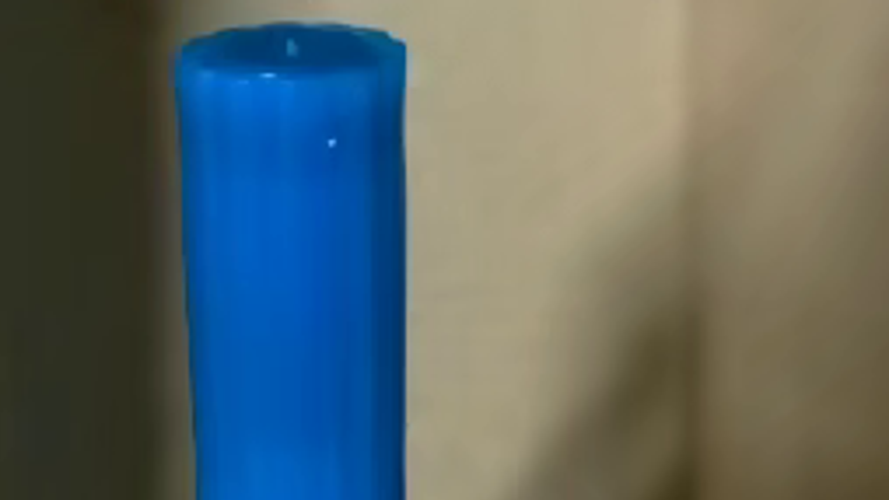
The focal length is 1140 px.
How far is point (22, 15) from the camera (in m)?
0.182
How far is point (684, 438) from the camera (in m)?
0.194
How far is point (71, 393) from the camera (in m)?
0.189
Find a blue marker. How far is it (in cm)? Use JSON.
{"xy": [288, 89], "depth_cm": 6.8}
